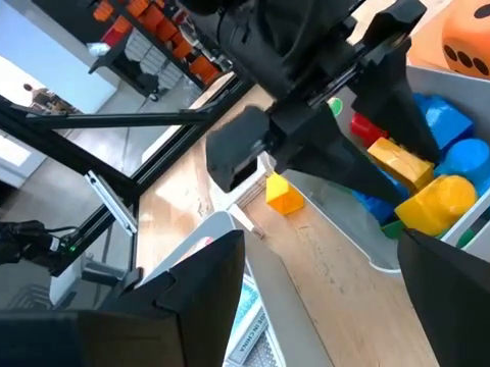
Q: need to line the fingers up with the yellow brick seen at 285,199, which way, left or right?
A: left
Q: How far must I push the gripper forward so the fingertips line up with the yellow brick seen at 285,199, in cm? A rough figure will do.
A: 24 cm
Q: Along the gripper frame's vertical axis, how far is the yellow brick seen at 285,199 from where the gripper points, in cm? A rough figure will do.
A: 8 cm down
